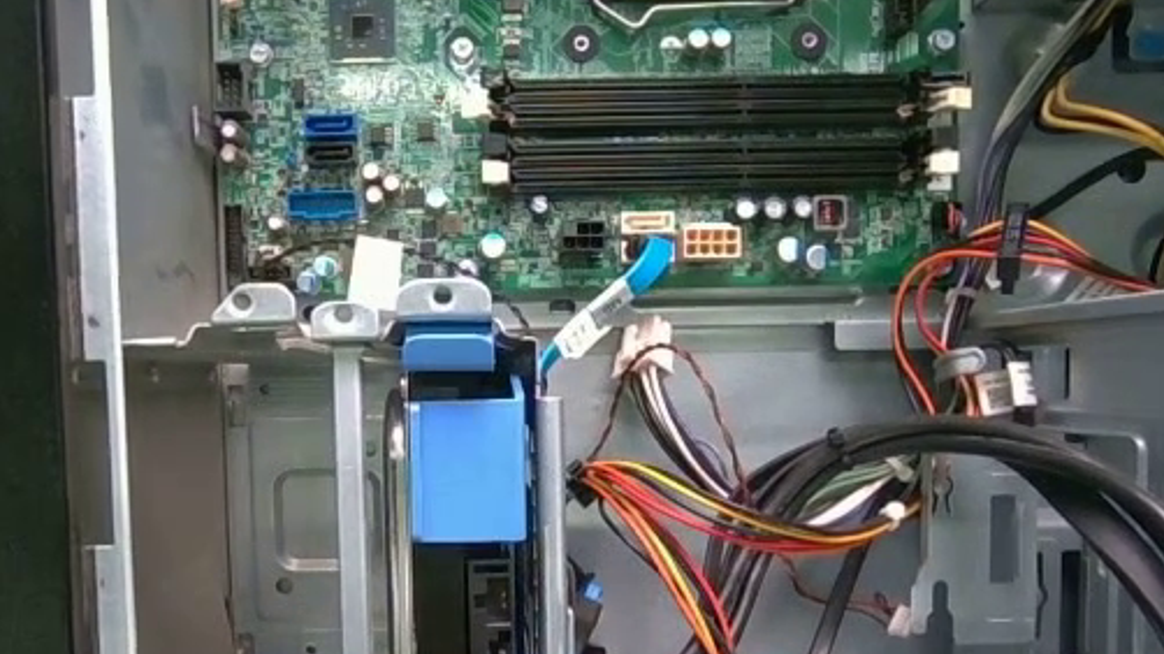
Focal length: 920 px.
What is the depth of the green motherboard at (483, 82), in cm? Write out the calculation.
Real size ≈ 23.9 cm
Edges: (219, 82), (958, 82)
Size in the image = 958 − 219 = 739 px
Distance from the camera = focal length × real size ÷ size in the image = 920 × 23.9 ÷ 739 = 29.8 cm
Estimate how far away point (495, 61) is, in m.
0.305
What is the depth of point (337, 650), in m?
0.329
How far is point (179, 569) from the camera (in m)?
0.263
